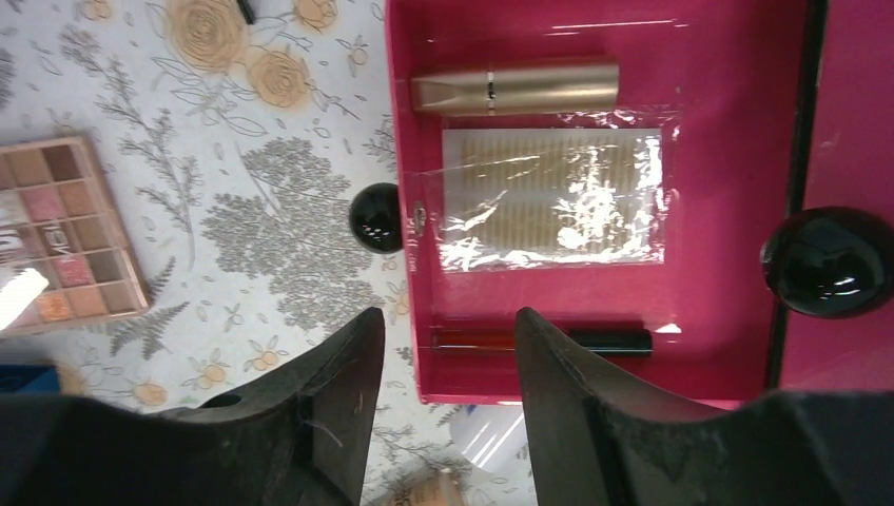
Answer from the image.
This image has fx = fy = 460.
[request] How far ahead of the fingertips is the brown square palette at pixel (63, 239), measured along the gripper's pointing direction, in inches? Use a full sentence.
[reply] The approach-axis offset between the TCP and the brown square palette at pixel (63, 239) is 3.3 in.
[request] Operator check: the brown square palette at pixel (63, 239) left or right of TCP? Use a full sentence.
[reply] The lateral correction needed for the brown square palette at pixel (63, 239) is to the left.
